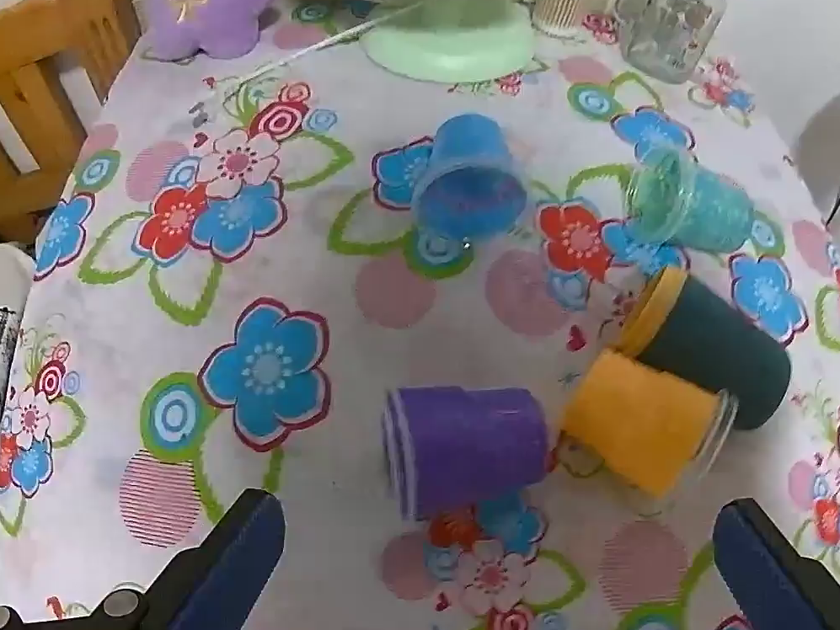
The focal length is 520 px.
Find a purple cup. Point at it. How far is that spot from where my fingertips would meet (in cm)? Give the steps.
Where the fingertips would meet: pixel (493, 480), depth: about 13.1 cm
Purple cup: pixel (455, 448), depth: about 23.1 cm
Forward = object depth - fingertip depth = 23.1 - 13.1 = 10.0 cm
Right of the fingertips: about -1.7 cm
Down from the fingertips: about 1.2 cm
Total distance = sqrt(forward^2 + right^2 + down^2) = sqrt(10.0^2 + (-1.7)^2 + 1.2^2) = 10.2 cm
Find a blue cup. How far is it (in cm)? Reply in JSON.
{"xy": [469, 193], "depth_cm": 35.7}
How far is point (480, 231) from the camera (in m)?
0.354
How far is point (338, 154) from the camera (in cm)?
36.9
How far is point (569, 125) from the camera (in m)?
0.420
